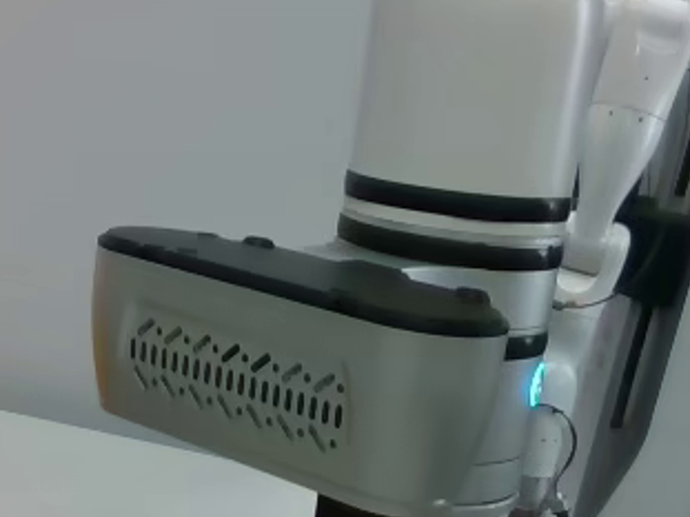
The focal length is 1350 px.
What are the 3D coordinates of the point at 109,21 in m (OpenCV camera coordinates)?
(-0.147, -0.149, 0.851)

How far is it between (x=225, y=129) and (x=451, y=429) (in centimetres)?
58.2

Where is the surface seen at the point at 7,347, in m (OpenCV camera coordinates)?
(-0.226, 0.059, 0.890)

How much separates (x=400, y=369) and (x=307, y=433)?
0.029 metres

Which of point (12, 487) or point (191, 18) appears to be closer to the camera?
point (12, 487)

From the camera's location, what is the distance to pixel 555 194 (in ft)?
1.096

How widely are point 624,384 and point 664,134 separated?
0.380m

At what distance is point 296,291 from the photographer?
30.8 cm

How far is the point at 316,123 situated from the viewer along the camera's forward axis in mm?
860

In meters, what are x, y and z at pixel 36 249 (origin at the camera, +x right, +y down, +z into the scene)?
(-0.203, -0.007, 0.879)

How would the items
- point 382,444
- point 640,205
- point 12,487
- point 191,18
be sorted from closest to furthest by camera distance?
point 382,444 < point 12,487 < point 191,18 < point 640,205

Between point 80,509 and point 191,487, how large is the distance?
0.087 meters

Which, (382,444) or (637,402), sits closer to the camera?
(382,444)

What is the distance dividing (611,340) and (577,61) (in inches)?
71.36

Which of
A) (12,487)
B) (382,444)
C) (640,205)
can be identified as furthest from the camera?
(640,205)

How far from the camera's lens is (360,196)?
343 mm

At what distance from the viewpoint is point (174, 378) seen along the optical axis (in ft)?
1.080

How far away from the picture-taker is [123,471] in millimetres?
773

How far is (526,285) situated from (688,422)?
186.6 centimetres

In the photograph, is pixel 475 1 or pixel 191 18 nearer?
pixel 475 1

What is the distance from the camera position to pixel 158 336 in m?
0.330

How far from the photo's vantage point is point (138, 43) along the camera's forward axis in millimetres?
853

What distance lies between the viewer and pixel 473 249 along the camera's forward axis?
1.086 ft
